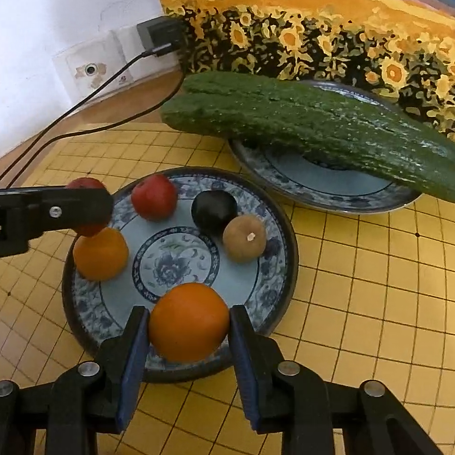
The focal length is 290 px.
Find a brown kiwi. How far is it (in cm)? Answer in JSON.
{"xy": [243, 238], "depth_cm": 15.5}
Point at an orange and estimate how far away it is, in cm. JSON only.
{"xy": [188, 323], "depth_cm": 10.4}
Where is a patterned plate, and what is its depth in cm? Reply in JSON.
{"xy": [170, 253], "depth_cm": 18.7}
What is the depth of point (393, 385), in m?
0.113
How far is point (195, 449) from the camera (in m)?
0.121
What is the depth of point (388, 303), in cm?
13.9
